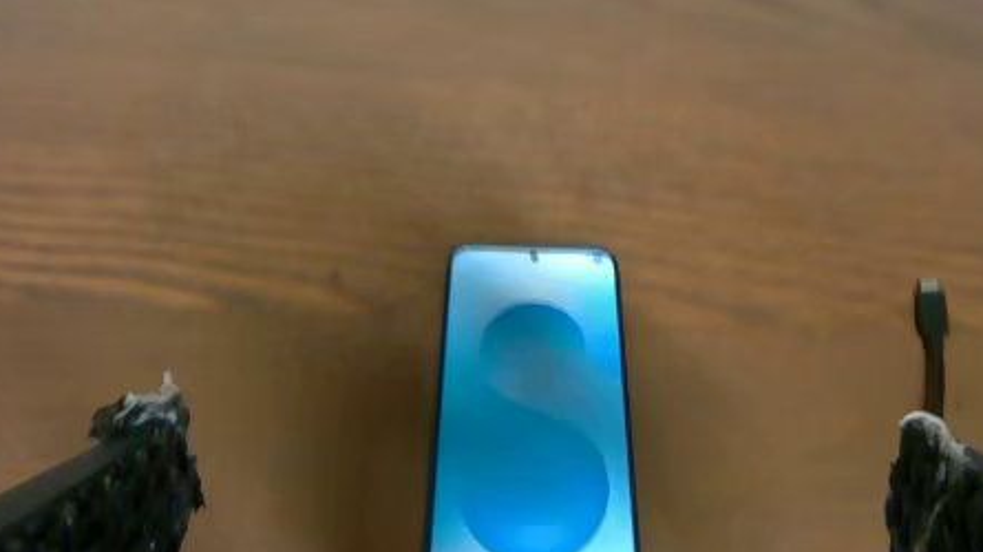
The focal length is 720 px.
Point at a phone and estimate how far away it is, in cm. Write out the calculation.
Pixel: (533, 517)
Edge pixels: (436, 429), (628, 429)
Size in the image = 628 − 436 = 192 px
Real size ≈ 7.3 cm
Distance from the camera = focal length × real size / size in the image = 720 × 7.3 / 192 = 27.4 cm
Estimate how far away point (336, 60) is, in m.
0.388
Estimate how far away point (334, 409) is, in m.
0.279
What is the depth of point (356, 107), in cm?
37.1
